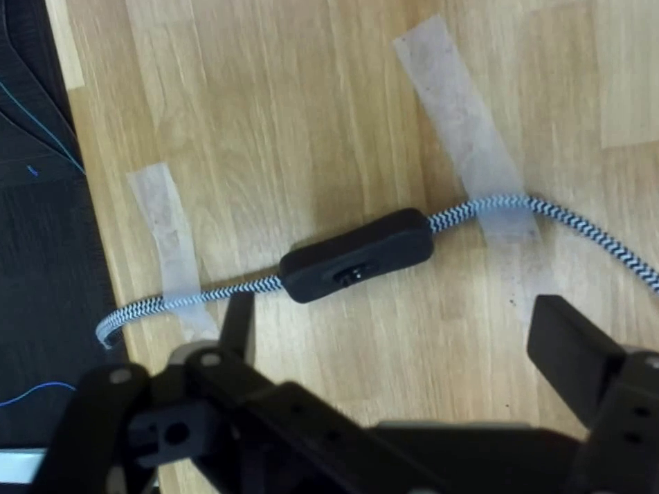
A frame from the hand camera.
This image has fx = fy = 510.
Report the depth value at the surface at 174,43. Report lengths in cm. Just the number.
19.3
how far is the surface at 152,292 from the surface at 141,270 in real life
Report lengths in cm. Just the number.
1.1
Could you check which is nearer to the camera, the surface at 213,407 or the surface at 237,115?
surface at 213,407
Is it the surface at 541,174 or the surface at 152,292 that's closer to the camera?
surface at 541,174
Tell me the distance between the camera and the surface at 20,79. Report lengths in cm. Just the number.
94.0
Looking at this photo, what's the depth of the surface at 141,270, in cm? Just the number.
21.7
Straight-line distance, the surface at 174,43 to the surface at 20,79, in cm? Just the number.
94.7
